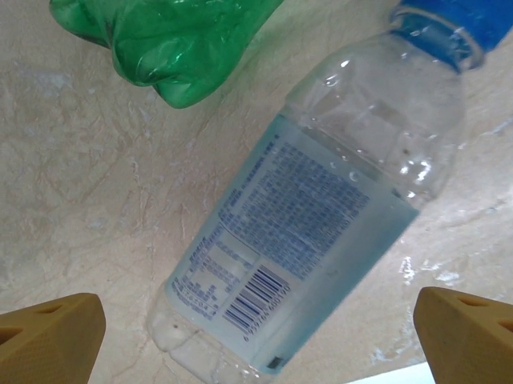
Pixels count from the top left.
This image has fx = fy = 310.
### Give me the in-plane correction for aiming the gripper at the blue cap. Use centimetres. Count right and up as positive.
(7.1, 7.7)

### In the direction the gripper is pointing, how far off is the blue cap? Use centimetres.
4.0

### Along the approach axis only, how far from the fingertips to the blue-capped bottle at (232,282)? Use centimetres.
0.8

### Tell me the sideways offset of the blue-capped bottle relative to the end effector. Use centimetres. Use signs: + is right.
-0.7

